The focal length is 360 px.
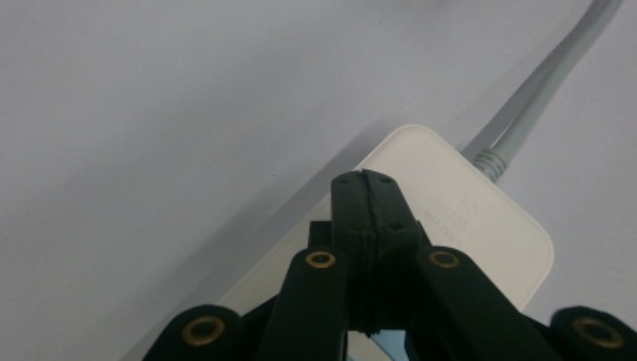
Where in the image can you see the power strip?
(464,220)

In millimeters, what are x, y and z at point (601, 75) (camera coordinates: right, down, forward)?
(141, -52, 175)

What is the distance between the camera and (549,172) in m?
0.158

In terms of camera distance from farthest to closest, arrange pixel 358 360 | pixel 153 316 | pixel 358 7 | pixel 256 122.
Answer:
pixel 358 7, pixel 256 122, pixel 153 316, pixel 358 360

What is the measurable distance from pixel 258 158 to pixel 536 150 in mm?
125

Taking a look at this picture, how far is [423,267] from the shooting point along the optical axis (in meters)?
0.070

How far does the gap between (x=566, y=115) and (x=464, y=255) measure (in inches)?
5.37

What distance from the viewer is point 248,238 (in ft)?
0.471

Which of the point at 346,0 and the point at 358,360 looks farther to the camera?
the point at 346,0

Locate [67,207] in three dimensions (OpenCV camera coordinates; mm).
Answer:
(-98, 10, 143)

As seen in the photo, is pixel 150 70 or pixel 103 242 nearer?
pixel 103 242

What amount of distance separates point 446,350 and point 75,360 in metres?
0.132

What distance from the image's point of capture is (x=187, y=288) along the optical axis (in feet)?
0.449

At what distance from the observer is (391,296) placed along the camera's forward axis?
81 millimetres

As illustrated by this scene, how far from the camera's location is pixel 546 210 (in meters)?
0.153

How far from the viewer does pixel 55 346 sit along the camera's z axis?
0.129 m

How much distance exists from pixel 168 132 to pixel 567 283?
0.177 m

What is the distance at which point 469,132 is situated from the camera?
0.533 feet
